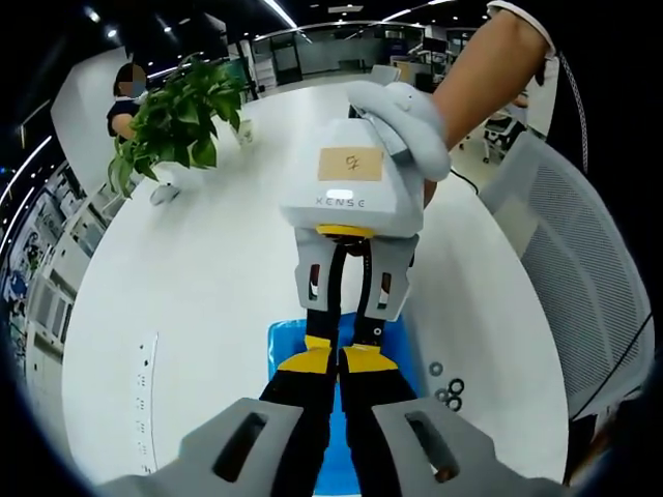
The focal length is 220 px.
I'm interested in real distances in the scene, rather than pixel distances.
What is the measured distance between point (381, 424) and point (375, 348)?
105 mm

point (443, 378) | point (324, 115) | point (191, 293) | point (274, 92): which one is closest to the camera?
point (443, 378)

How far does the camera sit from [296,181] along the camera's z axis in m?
0.084

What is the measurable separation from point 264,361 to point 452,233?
30.5 centimetres

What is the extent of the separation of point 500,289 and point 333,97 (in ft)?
3.527

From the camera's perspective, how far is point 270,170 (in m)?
0.469

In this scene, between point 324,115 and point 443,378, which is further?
point 324,115

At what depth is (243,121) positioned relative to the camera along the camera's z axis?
54.1 cm

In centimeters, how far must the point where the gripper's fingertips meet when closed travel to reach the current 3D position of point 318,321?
4.3

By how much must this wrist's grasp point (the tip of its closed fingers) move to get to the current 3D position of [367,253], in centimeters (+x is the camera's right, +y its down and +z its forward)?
(1.8, -5.6, 3.3)

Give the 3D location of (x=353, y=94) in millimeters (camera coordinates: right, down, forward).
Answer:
(8, -71, 82)

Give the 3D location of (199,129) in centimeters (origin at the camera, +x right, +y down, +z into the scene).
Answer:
(-28.3, -24.9, 34.1)

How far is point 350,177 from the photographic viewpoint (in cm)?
7.9

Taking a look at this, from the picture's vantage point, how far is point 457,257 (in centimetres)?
26.6

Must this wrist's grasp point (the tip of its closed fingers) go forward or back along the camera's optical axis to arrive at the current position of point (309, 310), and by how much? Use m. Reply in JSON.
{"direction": "forward", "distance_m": 0.042}

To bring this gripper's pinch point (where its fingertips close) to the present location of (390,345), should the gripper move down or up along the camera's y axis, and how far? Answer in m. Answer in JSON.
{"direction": "down", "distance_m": 0.024}

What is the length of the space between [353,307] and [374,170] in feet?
0.634

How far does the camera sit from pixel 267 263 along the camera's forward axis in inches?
11.80

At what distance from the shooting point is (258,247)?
0.320 meters

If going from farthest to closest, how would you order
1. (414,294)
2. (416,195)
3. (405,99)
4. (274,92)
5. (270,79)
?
(270,79) → (274,92) → (414,294) → (416,195) → (405,99)

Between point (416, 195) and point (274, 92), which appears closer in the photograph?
point (416, 195)

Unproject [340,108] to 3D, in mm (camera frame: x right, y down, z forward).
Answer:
(20, -564, 743)

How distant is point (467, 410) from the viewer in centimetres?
14.7

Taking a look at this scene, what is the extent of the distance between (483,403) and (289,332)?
221mm

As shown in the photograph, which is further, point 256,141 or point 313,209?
point 256,141

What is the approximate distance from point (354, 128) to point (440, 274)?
0.751ft

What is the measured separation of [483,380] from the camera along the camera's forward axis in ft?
0.536
